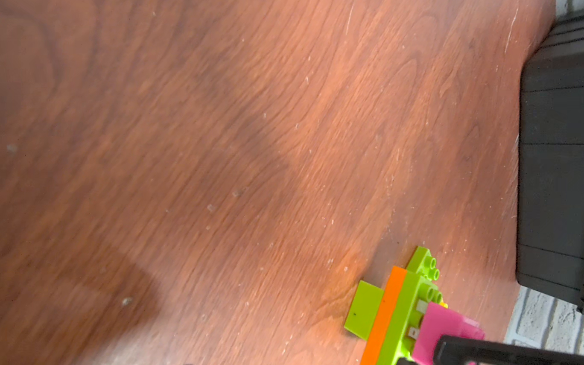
**Question:** Depth to the orange lego block near (386, 322), please.
**Answer:** 16.8 cm.

**Question:** How far apart, point to point, are the spot at (21, 327) and the orange lego block near (386, 322)?
**Answer:** 16.6 cm.

**Question:** What is the range offset of the spot at (455, 324) behind the spot at (21, 327)?
**Answer:** 7.2 cm.

**Question:** Let me know whether the spot at (219, 238) is farther from the camera than 5.7 cm.
**Answer:** Yes.

**Question:** Which of the spot at (73, 328) and the spot at (299, 359) is at the greater distance from the camera?
**Answer:** The spot at (299, 359).

**Question:** How far away from the viewer does the spot at (159, 159) sit?
**Answer:** 10.4 cm.

**Question:** distance camera the spot at (497, 28)
**Answer:** 29.6 cm.

**Question:** Tell me how far it is between the spot at (159, 159) and the spot at (299, 359).
**Answer:** 12.8 cm.

